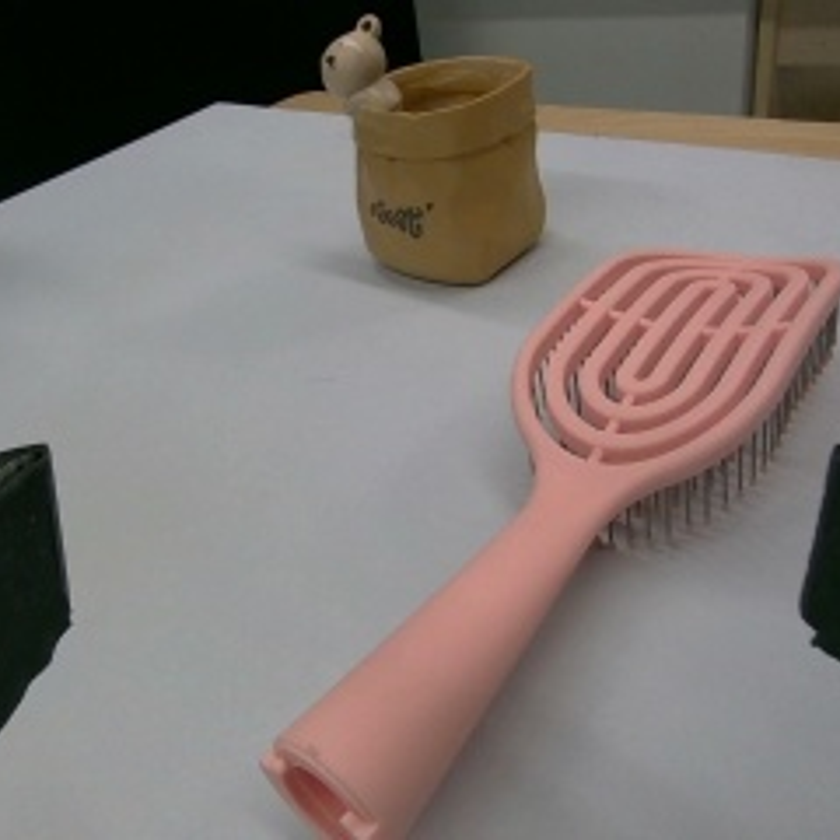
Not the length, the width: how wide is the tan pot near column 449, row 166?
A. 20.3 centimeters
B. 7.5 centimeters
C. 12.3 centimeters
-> B.
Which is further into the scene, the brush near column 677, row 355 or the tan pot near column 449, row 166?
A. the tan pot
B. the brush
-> A.
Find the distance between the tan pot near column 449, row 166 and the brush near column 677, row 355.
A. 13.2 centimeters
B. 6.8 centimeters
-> A.
